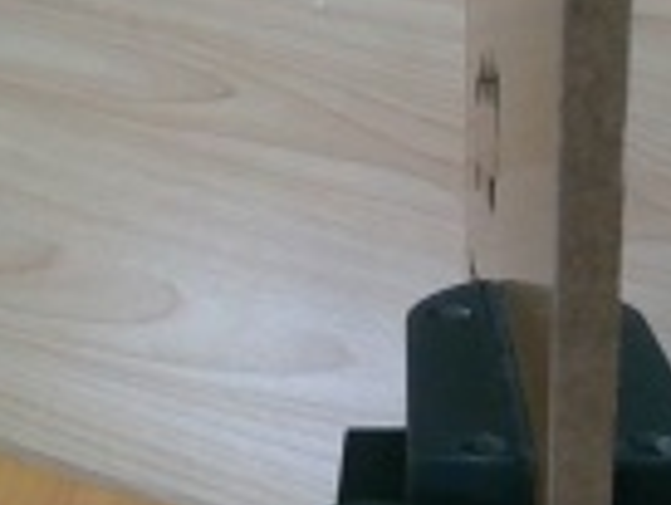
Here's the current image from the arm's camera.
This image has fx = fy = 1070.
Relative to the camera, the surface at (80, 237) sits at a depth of 11.7 inches.
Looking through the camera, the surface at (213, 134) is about 11.8 inches away.
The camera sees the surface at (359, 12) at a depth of 12.1 inches.
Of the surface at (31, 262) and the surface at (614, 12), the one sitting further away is the surface at (31, 262).
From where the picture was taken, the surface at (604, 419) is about 2.7 inches away.
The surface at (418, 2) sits 11.9 inches from the camera.
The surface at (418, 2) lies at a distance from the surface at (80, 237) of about 4.5 inches.
